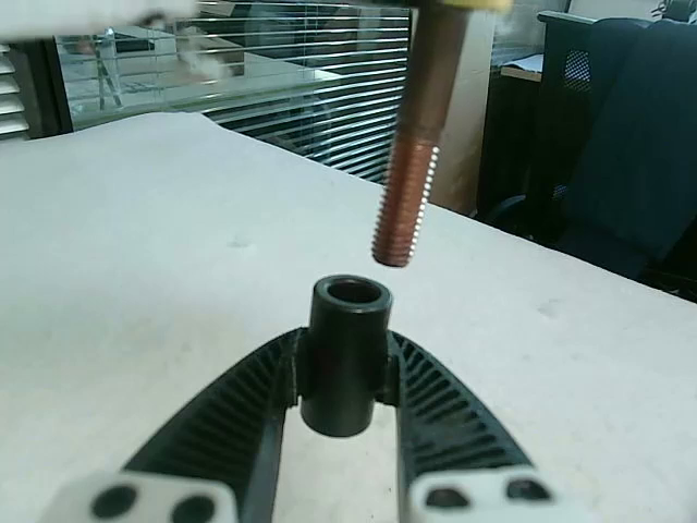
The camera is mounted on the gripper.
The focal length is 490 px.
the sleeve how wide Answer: 0.023 metres.
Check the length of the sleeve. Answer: 0.043 metres.
